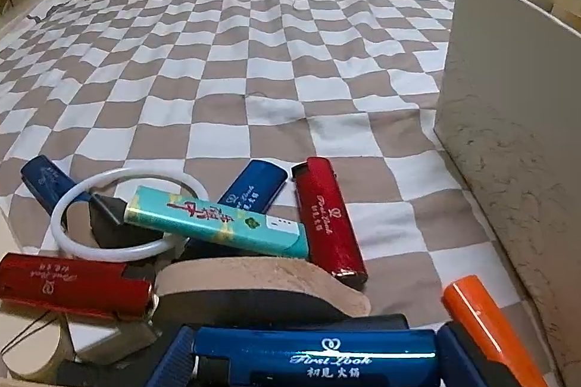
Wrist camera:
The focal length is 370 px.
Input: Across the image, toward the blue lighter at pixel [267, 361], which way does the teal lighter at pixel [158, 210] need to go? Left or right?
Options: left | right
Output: right
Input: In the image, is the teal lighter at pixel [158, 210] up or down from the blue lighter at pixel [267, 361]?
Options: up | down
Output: up
